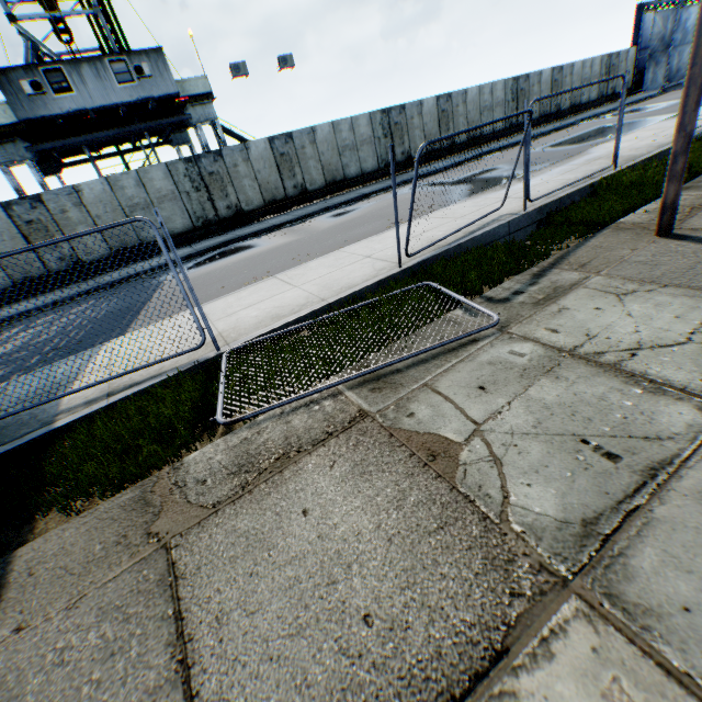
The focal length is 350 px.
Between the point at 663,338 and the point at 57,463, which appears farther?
the point at 57,463

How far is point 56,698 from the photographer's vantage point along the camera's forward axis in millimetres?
2059

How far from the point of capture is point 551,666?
5.54ft

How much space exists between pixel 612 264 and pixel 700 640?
4.73 meters

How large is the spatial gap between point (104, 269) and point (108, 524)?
15915 millimetres

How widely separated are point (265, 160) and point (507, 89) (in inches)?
701

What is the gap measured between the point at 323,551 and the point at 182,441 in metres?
2.33

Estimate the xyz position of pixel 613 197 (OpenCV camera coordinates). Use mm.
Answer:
(5707, -3324, 7625)

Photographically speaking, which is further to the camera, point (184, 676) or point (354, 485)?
point (354, 485)

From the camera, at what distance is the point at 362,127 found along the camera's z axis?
63.3 ft

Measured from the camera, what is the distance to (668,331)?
3525 mm

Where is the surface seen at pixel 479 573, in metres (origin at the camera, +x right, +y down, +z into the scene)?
(0.77, 1.33, 2.10)

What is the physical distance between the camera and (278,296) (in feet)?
23.7

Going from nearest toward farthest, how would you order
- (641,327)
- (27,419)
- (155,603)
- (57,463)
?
(155,603) → (641,327) → (57,463) → (27,419)

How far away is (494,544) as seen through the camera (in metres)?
2.21

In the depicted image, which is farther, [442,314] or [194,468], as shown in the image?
[442,314]

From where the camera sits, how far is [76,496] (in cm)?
378

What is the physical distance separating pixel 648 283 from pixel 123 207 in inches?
711

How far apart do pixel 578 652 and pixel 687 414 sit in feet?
6.60

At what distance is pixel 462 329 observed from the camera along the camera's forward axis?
171 inches

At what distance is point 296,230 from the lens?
14242mm

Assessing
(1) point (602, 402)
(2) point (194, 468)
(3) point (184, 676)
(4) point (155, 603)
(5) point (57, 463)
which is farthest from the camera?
(5) point (57, 463)

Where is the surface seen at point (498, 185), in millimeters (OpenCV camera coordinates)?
(4830, -5405, 11492)
